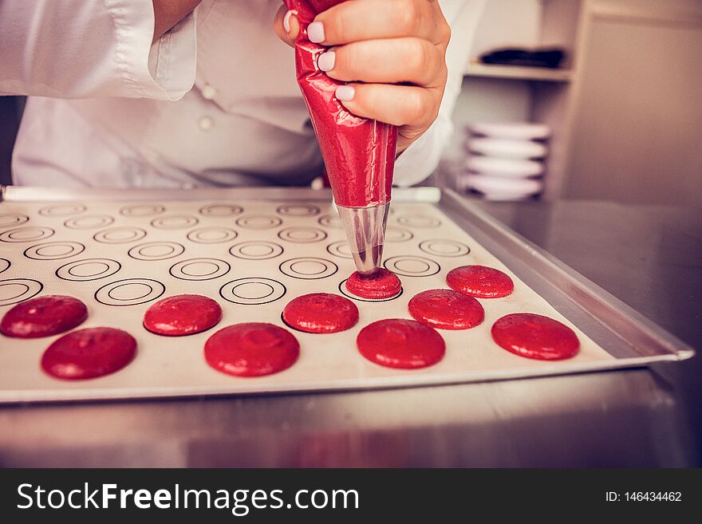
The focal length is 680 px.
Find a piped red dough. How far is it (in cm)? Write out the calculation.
Position in the image: (251, 349)
Endpoints: (205, 351), (299, 348)
Apparent size = √((299 - 205)² + (351 - 348)²) = 94 px
Physical size ≈ 4.3 cm
Depth = focal length · physical size / apparent size = 680 · 4.3 / 94 = 31.1 cm
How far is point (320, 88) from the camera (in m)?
0.332
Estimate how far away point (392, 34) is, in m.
0.330
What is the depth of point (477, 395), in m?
0.303
